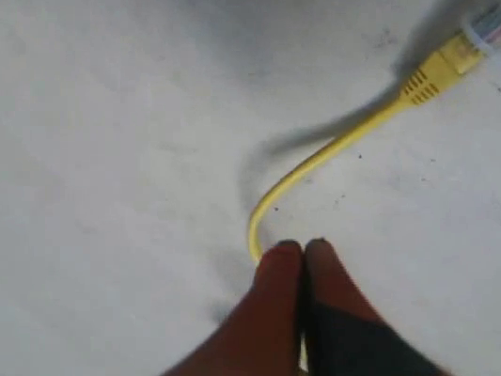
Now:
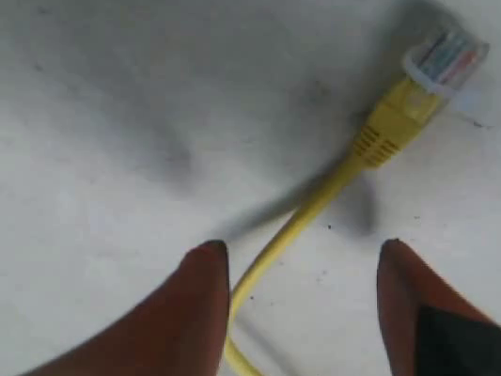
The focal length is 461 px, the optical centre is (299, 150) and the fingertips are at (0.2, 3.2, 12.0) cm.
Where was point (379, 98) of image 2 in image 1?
[433, 48]
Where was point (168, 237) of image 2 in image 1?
[224, 141]
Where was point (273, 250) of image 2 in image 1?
[303, 169]
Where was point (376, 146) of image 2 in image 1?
[421, 87]
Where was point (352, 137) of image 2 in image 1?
[400, 80]
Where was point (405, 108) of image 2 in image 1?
[453, 59]
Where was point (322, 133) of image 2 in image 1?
[378, 74]
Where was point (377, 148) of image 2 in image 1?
[421, 90]
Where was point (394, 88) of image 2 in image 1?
[447, 42]
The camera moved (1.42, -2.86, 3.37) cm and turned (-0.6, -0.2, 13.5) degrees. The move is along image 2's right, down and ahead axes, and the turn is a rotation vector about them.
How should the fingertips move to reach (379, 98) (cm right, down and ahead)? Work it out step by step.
Same point in image 1: (433, 48)
Lens distortion: small
Corrected for the turn = (433, 48) rotated by (0.6, 0.2, -13.5) degrees = (407, 14)
Parallax in y = 14 - 98 = -84 px
Pixels from centre = 14 - 150 = -136 px
Depth = (focal length * move down - pixels from centre * move ahead) / parallax = (461 * (-2.86) - (-136) * 3.37) / (-84) = (-1318.46 - (-458.32)) / (-84) = -860.14 / (-84) = 10.2 cm
Right of the camera = (x - centre x) * depth / focal length = (379 - 299) * 10.2 / 461 = 1.8 cm
Down from the camera = (y - centre y) * depth / focal length = (98 - 150) * 10.2 / 461 = -1.2 cm
From the fingertips = (right, down, depth) - fingertips = (1.8, -1.2, 10.2) - (0.2, 3.2, 12.0) = (1.6, -4.4, -1.8) cm
If I closed now, would that point be between the fingertips? no
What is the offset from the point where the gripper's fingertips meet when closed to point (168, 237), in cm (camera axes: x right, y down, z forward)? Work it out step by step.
Same point in image 1: (224, 141)
Lens distortion: small
Corrected for the turn = (224, 141) rotated by (0.6, 0.2, -13.5) degrees = (225, 154)
Parallax in y = 154 - 237 = -83 px
Pixels from centre = 154 - 150 = 4 px
Depth = (focal length * move down - pixels from centre * move ahead) / parallax = (461 * (-2.86) - 4 * 3.37) / (-83) = (-1318.46 - 13.48) / (-83) = -1331.94 / (-83) = 16.0 cm
Right of the camera = (x - centre x) * depth / focal length = (168 - 299) * 16.0 / 461 = -4.5 cm
Down from the camera = (y - centre y) * depth / focal length = (237 - 150) * 16.0 / 461 = 3.0 cm
From the fingertips = (right, down, depth) - fingertips = (-4.5, 3.0, 16.0) - (0.2, 3.2, 12.0) = (-4.7, -0.2, 4.0) cm
If I closed now, would that point be between the fingertips? no
